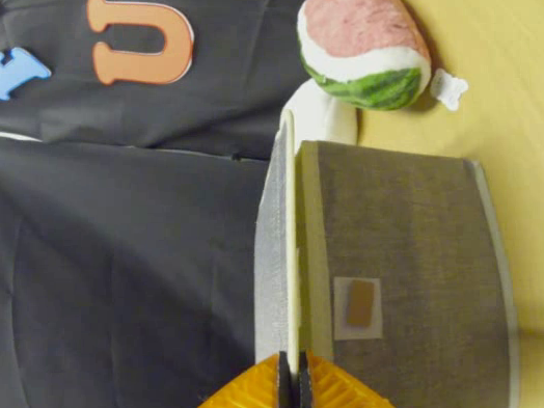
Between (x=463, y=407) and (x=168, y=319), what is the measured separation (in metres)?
1.018

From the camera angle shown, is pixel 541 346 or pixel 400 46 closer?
pixel 541 346

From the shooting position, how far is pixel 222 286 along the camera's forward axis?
41.51 inches

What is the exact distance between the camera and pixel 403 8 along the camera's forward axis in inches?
12.75

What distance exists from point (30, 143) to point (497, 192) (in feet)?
4.555

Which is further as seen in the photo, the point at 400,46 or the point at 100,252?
the point at 100,252

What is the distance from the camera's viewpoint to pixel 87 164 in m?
1.029

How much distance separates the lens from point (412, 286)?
191mm

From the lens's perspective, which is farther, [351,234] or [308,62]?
[308,62]

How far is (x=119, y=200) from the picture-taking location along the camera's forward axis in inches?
40.66

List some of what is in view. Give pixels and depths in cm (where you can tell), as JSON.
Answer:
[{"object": "lid", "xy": [276, 240]}, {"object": "plush watermelon slice", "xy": [365, 43], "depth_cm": 30.7}, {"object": "grey storage box", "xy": [406, 280], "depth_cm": 19.1}]

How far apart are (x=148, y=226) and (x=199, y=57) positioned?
2.025ft

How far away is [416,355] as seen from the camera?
169 mm

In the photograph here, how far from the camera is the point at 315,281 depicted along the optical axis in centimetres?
18.0

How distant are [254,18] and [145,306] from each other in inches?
39.57

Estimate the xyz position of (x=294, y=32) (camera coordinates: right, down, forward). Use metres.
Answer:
(0.040, -0.437, 0.653)

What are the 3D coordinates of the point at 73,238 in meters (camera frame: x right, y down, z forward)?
(-0.688, 0.133, 0.997)

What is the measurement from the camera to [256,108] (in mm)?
896
